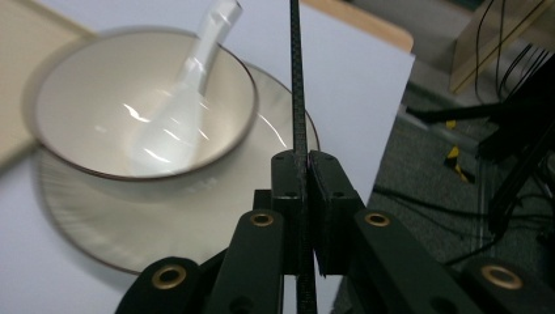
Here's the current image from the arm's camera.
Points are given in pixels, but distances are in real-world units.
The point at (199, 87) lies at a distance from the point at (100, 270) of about 12 cm.
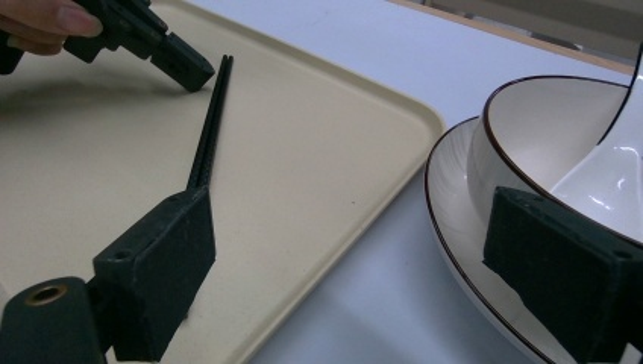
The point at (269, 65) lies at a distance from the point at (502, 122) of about 21 cm.
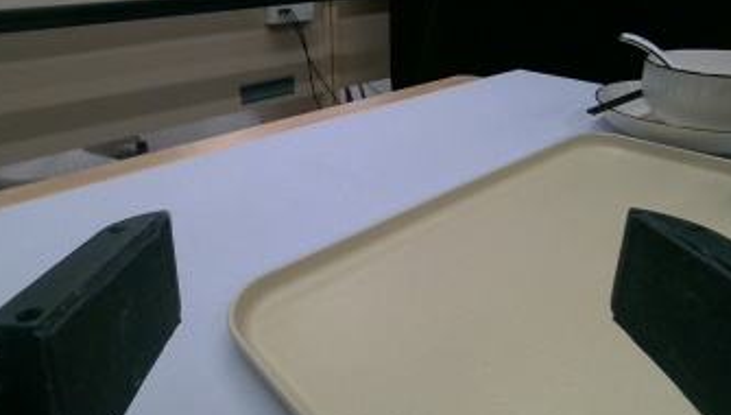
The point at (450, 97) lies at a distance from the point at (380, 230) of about 35 cm.
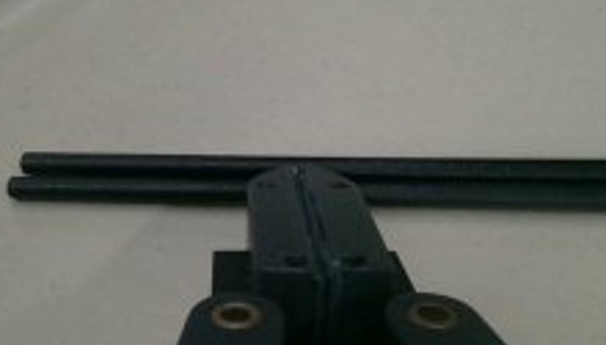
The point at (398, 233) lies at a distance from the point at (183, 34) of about 6 cm.
